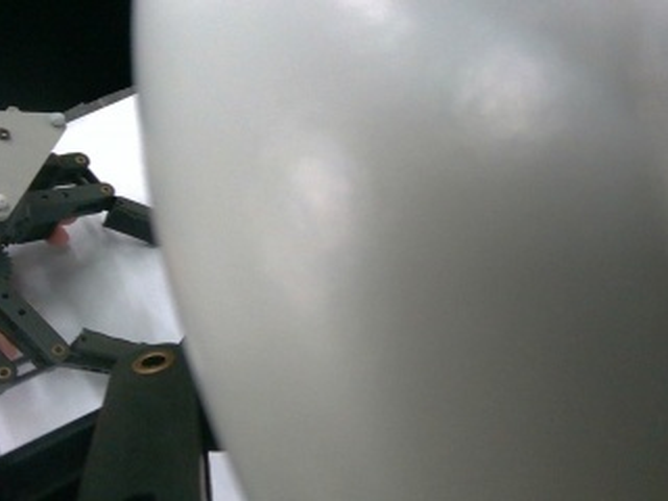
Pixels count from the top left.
- How do the surface at column 42, row 220 and the surface at column 84, row 239 compare, which is closer to the camera?
= surface at column 42, row 220
- What is the distance between the surface at column 88, row 289 and the surface at column 42, row 314, measured point to point, in inches? Leave out the unit.
= 1.1
- the depth at the surface at column 69, row 188, in inches? Leave out the unit.
= 10.3
- What depth would a depth sensor at the camera report for the surface at column 88, row 289, in inches? Leave out the unit.
= 11.4
- Taking the surface at column 42, row 314 as the closer one, how much farther is the surface at column 109, row 161, in inches? Leave out the unit.
= 2.6
- For this image, determine the depth of the surface at column 26, row 220. I need it in inches. Leave out the unit.
= 9.4
